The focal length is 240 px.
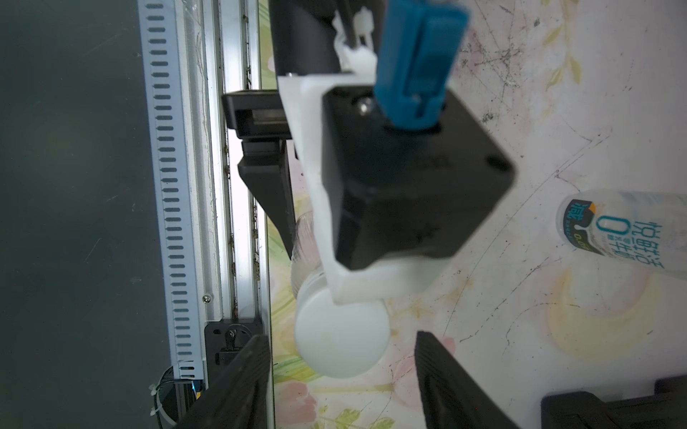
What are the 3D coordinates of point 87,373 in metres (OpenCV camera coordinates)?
(-0.331, 0.201, 0.315)

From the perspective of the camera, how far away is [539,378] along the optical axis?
1.098ft

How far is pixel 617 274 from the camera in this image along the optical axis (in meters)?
0.318

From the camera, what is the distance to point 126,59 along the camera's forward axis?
0.271 metres

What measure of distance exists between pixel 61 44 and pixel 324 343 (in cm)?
41.5

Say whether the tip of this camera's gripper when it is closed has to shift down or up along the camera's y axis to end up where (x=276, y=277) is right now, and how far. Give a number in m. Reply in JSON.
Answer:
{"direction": "down", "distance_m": 0.031}

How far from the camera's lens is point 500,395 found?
33.7cm

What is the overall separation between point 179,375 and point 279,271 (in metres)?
0.193

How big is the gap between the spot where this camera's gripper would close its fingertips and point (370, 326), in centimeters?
1.4

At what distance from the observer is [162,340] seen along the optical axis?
1.030ft

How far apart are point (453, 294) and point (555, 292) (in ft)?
0.452

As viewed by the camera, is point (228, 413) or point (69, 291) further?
point (69, 291)

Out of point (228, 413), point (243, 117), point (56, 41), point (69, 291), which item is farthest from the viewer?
point (69, 291)

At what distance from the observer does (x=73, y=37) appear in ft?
0.876

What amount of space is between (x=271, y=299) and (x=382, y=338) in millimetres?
251

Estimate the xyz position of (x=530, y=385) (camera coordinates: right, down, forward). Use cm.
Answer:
(26.7, 23.1, 33.6)

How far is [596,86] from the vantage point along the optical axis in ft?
0.940

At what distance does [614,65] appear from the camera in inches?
11.17

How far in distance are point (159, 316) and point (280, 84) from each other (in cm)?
34.3

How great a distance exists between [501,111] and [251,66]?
0.300 meters

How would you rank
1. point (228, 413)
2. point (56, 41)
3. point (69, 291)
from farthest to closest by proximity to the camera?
point (69, 291), point (56, 41), point (228, 413)

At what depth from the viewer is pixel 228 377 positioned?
0.071m

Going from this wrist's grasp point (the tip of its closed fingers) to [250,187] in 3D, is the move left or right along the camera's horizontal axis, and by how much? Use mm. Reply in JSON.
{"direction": "left", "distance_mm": 46}

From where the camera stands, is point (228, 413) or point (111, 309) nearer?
point (228, 413)

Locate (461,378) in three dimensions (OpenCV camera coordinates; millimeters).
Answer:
(34, 45, 68)

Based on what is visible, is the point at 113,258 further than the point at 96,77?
Yes

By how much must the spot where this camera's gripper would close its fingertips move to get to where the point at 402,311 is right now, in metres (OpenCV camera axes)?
(0.081, 0.075, 0.223)
